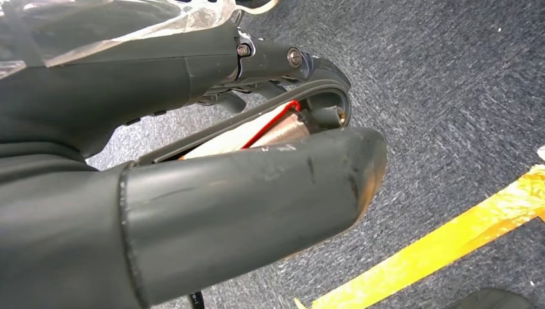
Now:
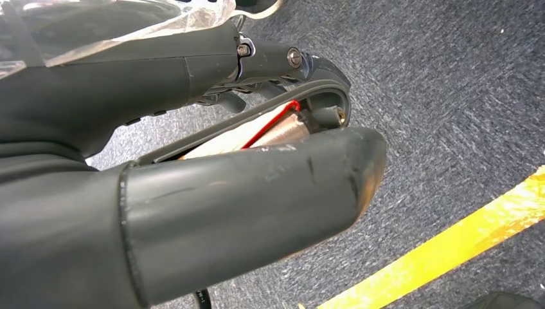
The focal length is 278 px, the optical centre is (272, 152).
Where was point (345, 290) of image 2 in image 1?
[340, 285]
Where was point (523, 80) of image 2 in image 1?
[519, 79]
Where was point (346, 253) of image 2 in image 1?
[342, 249]
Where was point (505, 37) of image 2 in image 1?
[502, 35]
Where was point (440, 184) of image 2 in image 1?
[435, 182]
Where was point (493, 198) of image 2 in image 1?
[486, 197]
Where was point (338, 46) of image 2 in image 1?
[336, 42]
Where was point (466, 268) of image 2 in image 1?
[458, 265]
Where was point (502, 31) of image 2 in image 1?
[499, 29]
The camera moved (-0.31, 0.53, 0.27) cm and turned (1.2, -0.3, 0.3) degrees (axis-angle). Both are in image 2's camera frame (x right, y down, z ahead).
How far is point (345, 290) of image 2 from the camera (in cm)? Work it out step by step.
In image 1: (340, 285)
Lens distortion: small
Without the rotation = (340, 285) rotated by (-1.2, 0.3, -0.3) degrees = (343, 292)
Disparity in x = 343 - 345 = -2 px, too small to triangulate
Depth ≈ 53.0 cm
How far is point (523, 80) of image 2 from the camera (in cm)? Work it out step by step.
In image 1: (519, 79)
Lens distortion: small
Without the rotation = (519, 79) rotated by (-1.2, 0.3, -0.3) degrees = (520, 84)
Disparity in y = 84 - 80 = 4 px, too small to triangulate
Depth ≈ 47.4 cm
